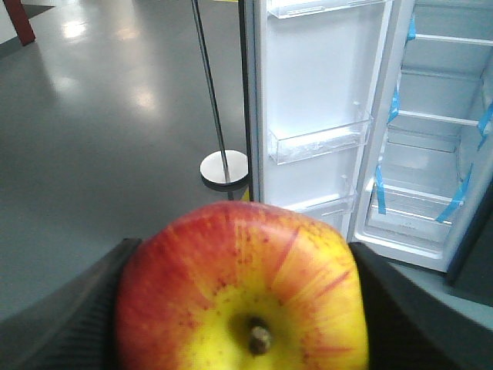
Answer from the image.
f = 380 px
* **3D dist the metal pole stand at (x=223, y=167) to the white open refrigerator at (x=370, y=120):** 44.0 inches
